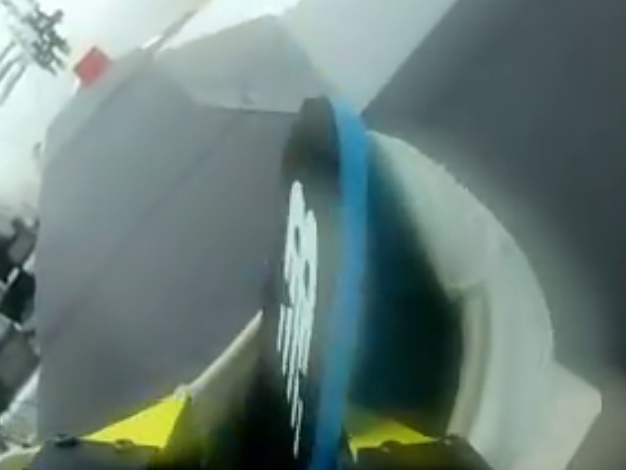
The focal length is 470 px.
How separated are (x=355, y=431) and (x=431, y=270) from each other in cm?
4.2

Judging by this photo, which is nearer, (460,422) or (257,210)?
(460,422)

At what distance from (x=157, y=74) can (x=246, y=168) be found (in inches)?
33.25

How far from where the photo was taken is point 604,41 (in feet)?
0.763

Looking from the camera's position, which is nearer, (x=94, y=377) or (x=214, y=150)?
(x=94, y=377)

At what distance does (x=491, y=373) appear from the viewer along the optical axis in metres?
0.110

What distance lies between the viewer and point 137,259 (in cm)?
44.5

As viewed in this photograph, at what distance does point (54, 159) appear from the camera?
1.529 meters

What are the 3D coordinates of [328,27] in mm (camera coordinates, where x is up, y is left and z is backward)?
(150, -14, -319)

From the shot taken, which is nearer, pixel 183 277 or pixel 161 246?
pixel 183 277

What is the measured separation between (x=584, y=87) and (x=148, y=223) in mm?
430

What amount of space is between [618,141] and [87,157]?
1093 millimetres

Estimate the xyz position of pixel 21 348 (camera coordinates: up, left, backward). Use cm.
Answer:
(-45.6, 113.5, -155.9)

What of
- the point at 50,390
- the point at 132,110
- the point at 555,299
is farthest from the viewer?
the point at 132,110

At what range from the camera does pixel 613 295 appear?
15.5 cm

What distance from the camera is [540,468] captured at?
0.129m

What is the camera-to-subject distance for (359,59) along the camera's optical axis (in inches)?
13.39

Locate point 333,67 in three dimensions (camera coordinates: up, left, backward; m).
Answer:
(0.122, -0.016, -0.331)

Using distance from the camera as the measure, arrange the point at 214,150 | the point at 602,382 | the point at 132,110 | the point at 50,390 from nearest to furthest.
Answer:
1. the point at 602,382
2. the point at 50,390
3. the point at 214,150
4. the point at 132,110

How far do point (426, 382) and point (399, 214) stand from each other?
4.2 cm

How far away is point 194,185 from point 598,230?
0.381 metres

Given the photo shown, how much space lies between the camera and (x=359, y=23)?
0.331 m

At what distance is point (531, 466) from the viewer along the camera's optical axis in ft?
0.423
